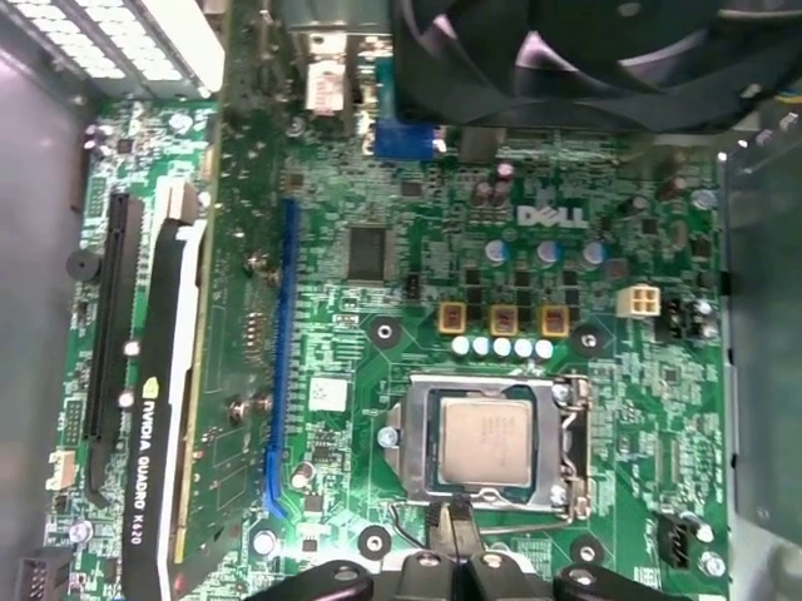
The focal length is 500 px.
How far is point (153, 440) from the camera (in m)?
0.11
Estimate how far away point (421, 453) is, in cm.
17.5
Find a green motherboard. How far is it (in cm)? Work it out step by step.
Location: (421, 269)
Opposite edges: (135, 301), (719, 301)
Apparent size = 719 − 135 = 584 px
True size ≈ 21.8 cm
Depth = focal length × true size / apparent size = 500 × 21.8 / 584 = 18.7 cm
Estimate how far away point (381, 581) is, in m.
0.10
